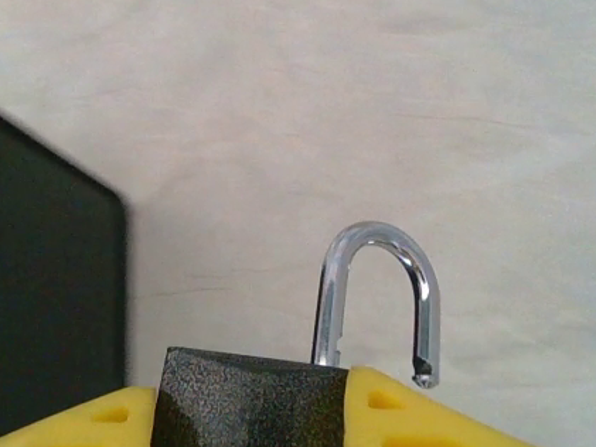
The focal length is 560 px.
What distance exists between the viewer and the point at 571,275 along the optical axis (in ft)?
0.700

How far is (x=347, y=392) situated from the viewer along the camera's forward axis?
0.084 meters

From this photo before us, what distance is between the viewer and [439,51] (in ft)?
0.852

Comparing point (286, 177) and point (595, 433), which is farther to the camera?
point (286, 177)

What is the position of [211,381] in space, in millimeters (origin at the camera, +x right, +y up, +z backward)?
(-13, -23, -83)

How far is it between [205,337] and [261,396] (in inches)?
6.85

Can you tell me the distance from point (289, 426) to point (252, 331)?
6.57 inches

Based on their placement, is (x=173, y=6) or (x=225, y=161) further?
(x=173, y=6)

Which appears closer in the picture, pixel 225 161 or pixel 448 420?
pixel 448 420

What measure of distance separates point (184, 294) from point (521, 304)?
0.142m

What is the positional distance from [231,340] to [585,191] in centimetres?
15.3

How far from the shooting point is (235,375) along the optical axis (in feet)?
0.270

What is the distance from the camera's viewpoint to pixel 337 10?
28.6cm

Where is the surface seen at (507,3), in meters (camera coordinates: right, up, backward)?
(0.094, 0.099, -0.257)

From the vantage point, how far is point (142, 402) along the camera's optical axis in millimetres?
81

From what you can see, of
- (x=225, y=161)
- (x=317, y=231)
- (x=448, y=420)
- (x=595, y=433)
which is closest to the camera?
(x=448, y=420)

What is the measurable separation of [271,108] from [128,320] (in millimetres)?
126

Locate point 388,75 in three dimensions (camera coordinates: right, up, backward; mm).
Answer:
(42, 69, -264)

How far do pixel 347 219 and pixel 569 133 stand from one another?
9.3 centimetres

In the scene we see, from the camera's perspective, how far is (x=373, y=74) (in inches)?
10.49

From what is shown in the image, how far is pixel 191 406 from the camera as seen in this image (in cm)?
8.2

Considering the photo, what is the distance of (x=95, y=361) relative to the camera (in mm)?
233

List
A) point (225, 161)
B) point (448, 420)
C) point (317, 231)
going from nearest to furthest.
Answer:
point (448, 420)
point (317, 231)
point (225, 161)
